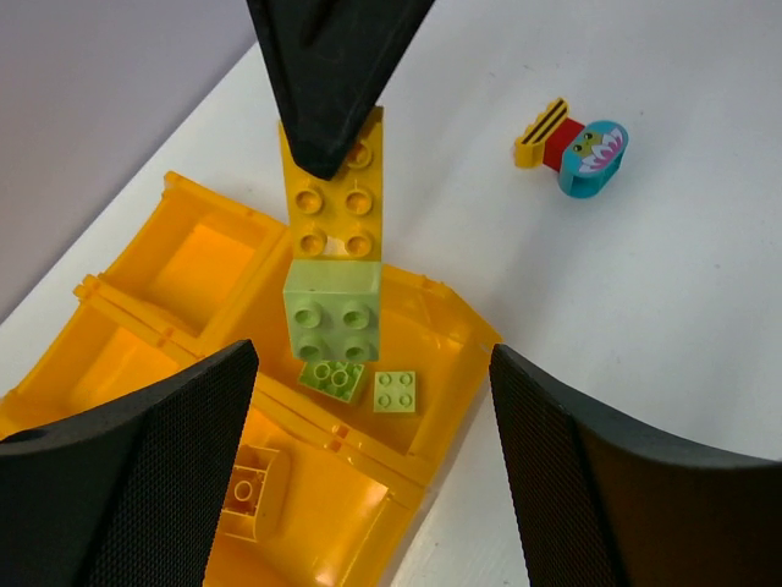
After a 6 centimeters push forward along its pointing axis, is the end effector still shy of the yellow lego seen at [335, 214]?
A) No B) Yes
A) No
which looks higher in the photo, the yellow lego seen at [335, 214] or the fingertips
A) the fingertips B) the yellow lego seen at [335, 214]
B) the yellow lego seen at [335, 214]
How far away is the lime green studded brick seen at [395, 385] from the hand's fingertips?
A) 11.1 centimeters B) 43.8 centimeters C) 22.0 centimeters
C) 22.0 centimeters
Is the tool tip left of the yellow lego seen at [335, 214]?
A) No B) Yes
A) No
